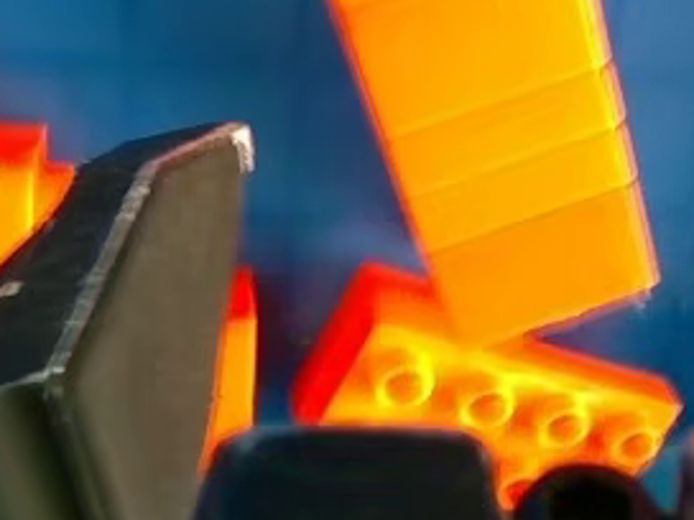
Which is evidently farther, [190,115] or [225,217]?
[190,115]

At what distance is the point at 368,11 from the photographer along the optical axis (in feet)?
0.380

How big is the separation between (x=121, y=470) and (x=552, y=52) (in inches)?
2.87

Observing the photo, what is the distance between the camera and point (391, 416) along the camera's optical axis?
0.478 feet

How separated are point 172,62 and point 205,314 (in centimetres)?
6.0

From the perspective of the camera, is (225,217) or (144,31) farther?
(144,31)

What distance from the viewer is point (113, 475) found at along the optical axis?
72 millimetres

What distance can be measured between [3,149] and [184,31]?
0.029 meters

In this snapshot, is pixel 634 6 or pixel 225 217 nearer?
pixel 225 217

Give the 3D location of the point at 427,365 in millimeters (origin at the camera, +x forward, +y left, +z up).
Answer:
(143, -11, -14)

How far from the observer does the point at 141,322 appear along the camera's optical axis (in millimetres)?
77

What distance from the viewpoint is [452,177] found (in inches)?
5.00

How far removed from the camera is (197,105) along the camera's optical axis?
0.479ft

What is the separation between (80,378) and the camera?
0.221 feet

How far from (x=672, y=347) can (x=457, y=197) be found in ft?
0.236

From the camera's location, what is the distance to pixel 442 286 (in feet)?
0.446

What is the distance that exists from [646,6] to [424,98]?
1.89 inches

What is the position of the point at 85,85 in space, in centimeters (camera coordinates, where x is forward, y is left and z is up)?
(14.3, 3.6, 2.4)

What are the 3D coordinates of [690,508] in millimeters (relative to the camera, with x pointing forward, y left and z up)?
(53, -18, -13)

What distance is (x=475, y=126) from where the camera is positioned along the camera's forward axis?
0.123m

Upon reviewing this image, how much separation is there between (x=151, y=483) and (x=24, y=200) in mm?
71
